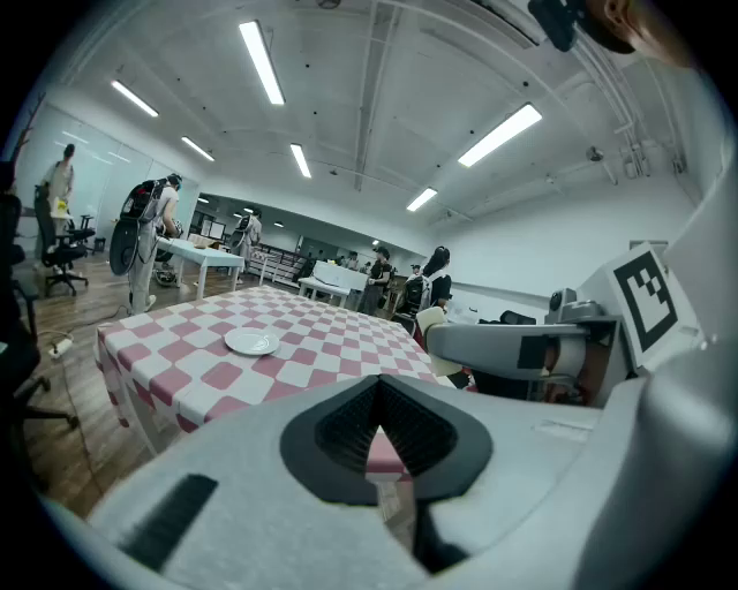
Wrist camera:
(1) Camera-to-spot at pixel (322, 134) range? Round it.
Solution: Approximately 2.8 m.
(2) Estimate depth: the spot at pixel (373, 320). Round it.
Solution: Approximately 1.1 m.
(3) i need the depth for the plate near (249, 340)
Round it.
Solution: Approximately 0.4 m.
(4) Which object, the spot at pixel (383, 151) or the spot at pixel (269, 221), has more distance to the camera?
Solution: The spot at pixel (269, 221).
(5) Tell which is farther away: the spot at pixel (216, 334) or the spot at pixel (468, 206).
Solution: The spot at pixel (468, 206).
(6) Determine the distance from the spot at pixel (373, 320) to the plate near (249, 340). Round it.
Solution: Approximately 0.7 m.
